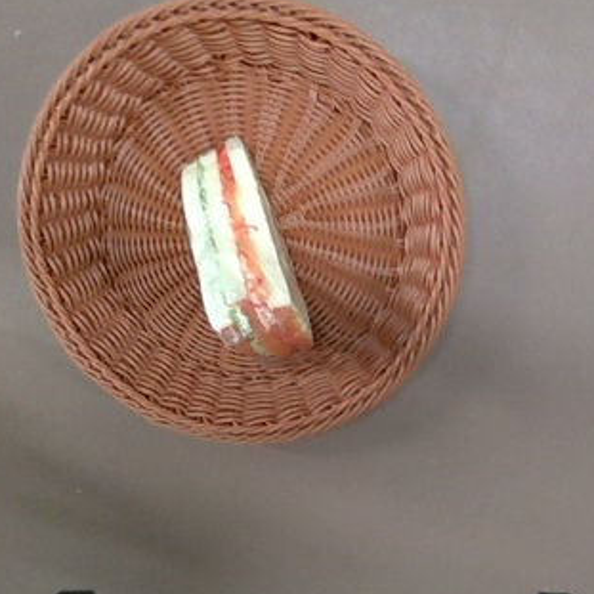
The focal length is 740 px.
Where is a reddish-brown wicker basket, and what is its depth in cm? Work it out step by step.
Location: (77, 146)
Endpoints: (18, 217), (463, 217)
Span in the image = 463 − 18 = 445 px
Real span ≈ 29.4 cm
Distance from the camera = focal length × real span / span in the image = 740 × 29.4 / 445 = 48.9 cm
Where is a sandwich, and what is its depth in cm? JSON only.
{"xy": [243, 251], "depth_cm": 45.1}
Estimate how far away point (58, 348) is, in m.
0.575
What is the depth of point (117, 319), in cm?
54.2
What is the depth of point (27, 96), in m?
0.528
